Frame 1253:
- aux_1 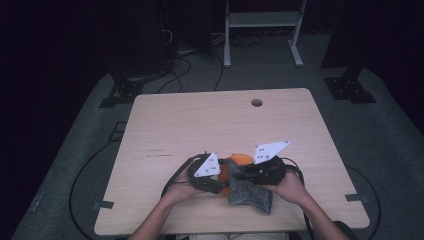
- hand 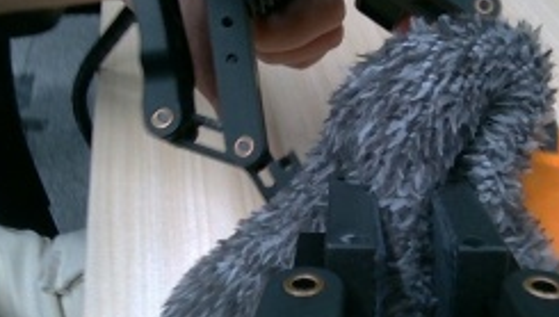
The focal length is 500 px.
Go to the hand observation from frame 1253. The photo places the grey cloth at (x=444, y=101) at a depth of 8.5 cm.
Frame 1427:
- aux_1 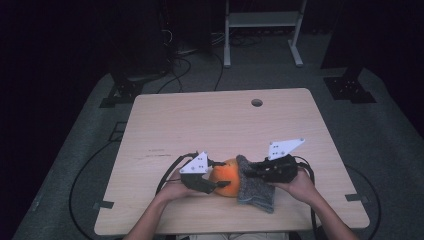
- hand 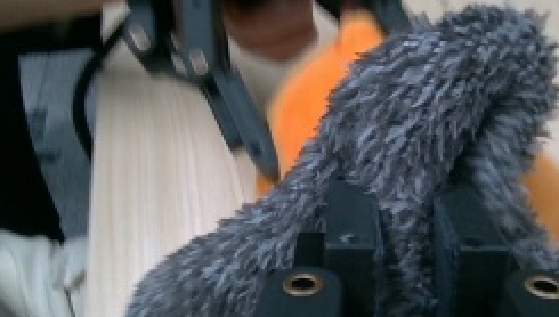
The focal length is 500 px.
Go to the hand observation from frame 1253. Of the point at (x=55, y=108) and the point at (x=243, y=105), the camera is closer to the point at (x=243, y=105).
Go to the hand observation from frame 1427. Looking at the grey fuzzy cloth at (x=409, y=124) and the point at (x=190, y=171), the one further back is the point at (x=190, y=171).
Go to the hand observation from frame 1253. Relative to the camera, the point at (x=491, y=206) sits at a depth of 8.7 cm.
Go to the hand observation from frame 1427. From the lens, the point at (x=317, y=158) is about 9.3 cm away.
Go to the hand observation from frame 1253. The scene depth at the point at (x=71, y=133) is 132.1 cm.
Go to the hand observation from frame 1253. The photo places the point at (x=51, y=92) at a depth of 144.3 cm.
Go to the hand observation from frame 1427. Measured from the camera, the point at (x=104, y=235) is 27.1 cm away.
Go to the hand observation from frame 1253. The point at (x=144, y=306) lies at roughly 22.8 cm from the camera.
